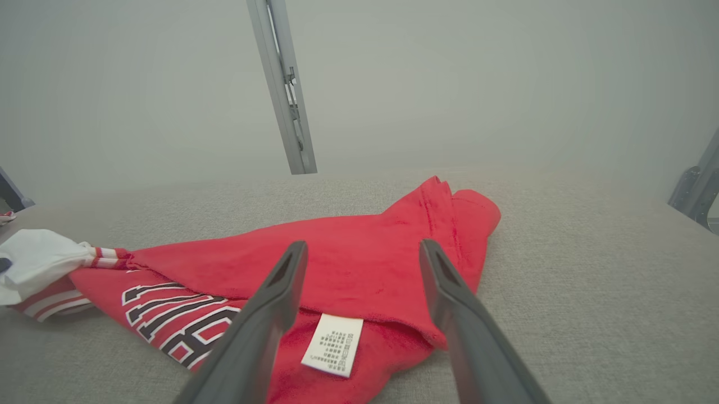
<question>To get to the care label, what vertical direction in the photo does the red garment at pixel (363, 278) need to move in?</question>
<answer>Down.</answer>
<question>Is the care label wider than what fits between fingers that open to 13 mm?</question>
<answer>Yep.</answer>
